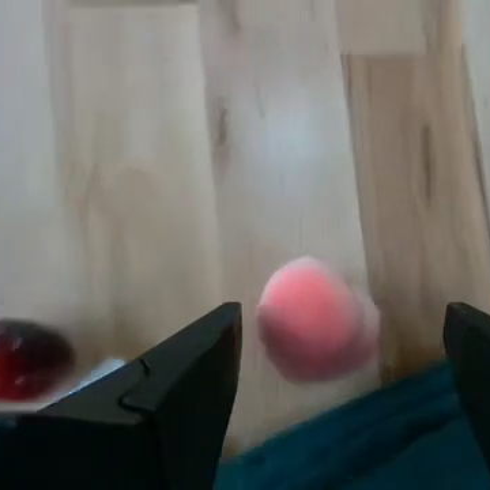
Query: Someone faces the lens and wants the dark red fruit at <12, 361>. Starting from the pink fruit at <316, 320>, which way should they reach, their left or right?
Result: Right
Query: Name the side of the pink fruit at <316, 320> where the dark red fruit at <12, 361> is, left or right.
Result: Left
